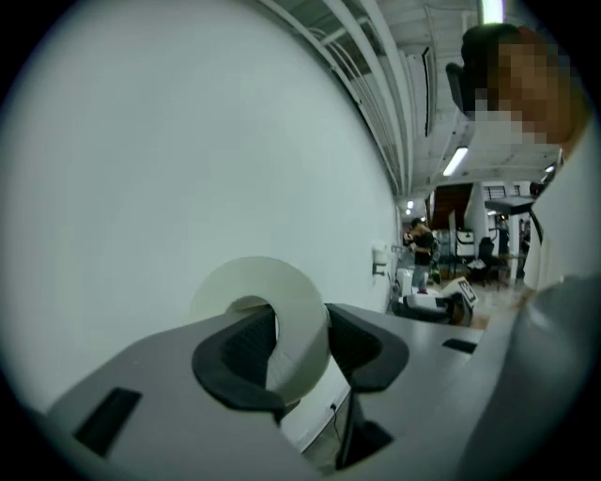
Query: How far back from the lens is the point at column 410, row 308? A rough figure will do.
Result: That's 17 centimetres.
